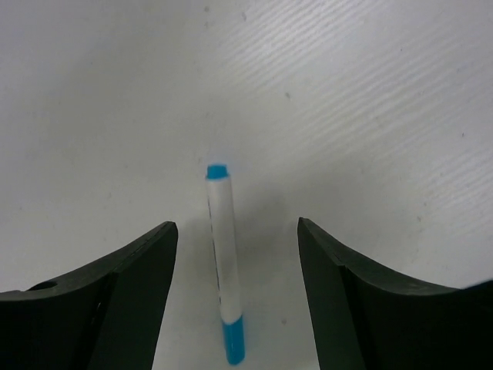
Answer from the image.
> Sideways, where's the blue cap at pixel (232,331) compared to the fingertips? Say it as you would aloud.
left five millimetres
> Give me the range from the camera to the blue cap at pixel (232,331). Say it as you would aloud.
one hundred ninety millimetres
